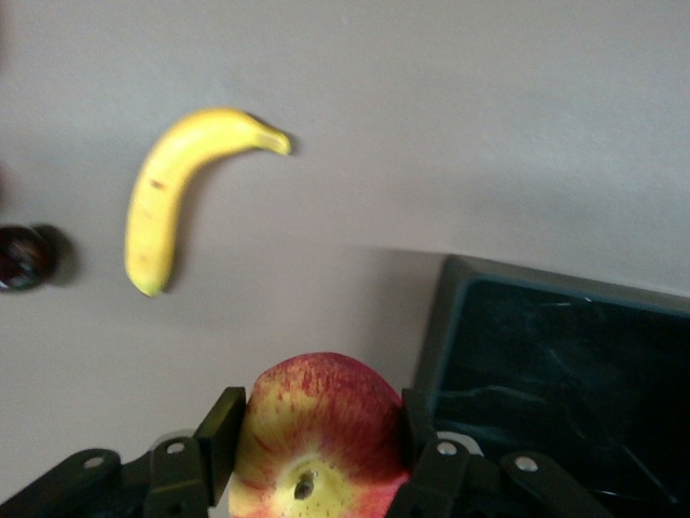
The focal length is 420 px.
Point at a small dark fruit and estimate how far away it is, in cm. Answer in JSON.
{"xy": [22, 258], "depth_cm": 34.8}
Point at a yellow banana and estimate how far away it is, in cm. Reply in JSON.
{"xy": [174, 194], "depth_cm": 34.4}
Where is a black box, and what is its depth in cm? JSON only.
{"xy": [506, 324], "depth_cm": 39.2}
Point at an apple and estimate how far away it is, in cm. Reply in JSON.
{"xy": [316, 437], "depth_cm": 13.3}
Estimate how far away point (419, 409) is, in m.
0.140
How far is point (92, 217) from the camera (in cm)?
38.4
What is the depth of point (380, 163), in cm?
36.2
